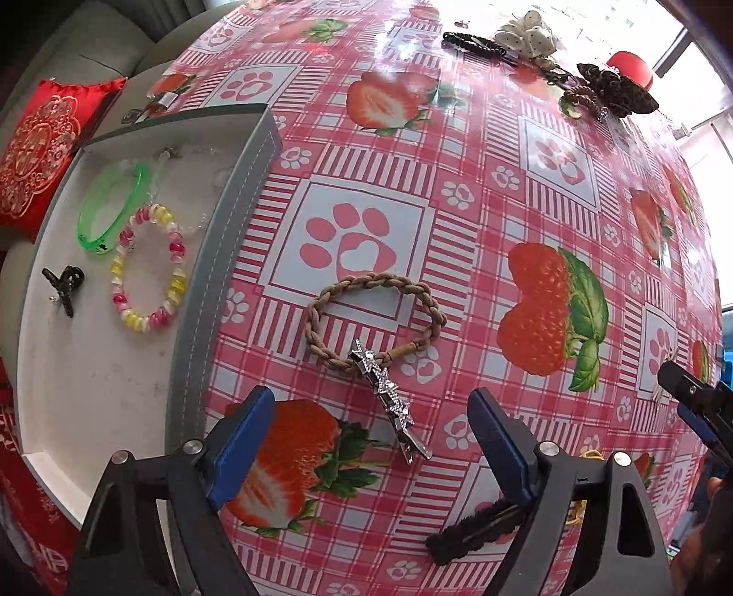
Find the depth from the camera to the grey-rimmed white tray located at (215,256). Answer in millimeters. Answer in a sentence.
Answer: The range from the camera to the grey-rimmed white tray located at (215,256) is 113 millimeters.
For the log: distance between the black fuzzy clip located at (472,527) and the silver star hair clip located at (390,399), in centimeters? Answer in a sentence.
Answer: The black fuzzy clip located at (472,527) and the silver star hair clip located at (390,399) sit about 9.2 centimeters from each other.
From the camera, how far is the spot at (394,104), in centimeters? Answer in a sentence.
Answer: From the lens, the spot at (394,104) is about 15.7 centimeters away.
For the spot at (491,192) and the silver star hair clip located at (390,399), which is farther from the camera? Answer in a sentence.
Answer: Of the pair the spot at (491,192) and the silver star hair clip located at (390,399), the one farther out is the spot at (491,192).
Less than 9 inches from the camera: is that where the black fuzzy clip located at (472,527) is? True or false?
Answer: True
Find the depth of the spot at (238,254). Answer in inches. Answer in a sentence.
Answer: The spot at (238,254) appears at a camera distance of 5.3 inches.
